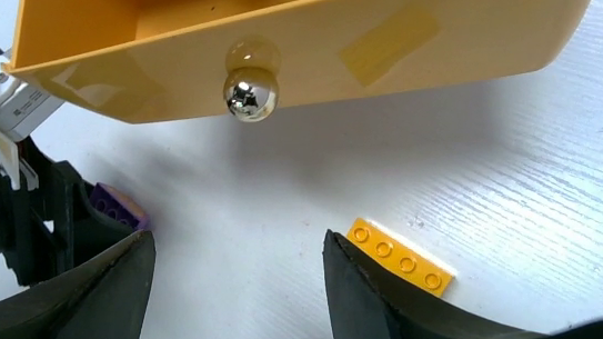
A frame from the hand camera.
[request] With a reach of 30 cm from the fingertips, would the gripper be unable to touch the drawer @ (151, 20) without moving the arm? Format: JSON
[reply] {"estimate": false}
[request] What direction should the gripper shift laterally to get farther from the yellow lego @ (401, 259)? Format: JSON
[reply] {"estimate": "left"}
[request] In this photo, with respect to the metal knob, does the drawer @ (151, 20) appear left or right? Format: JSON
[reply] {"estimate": "left"}
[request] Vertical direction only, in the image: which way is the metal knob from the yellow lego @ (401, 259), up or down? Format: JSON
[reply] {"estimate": "up"}
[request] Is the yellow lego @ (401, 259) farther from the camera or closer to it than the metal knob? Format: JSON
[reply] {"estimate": "farther"}
